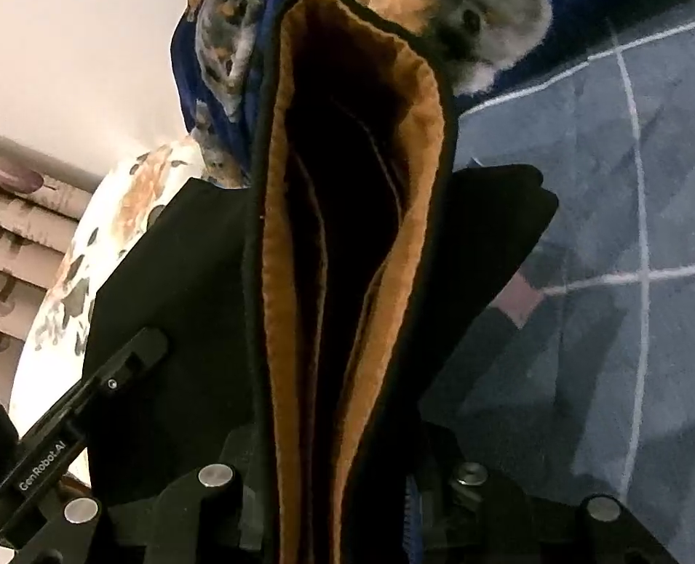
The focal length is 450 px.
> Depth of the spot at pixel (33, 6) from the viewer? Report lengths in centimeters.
42.2
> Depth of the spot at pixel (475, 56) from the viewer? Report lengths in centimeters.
22.4
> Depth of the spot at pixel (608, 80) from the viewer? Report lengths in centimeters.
18.1
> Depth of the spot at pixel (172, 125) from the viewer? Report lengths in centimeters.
70.2
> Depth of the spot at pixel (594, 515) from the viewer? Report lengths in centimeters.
6.5
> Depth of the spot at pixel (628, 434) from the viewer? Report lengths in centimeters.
13.5
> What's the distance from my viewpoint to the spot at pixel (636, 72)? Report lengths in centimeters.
16.8
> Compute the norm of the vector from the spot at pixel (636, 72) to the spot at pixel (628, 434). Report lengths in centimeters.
16.6
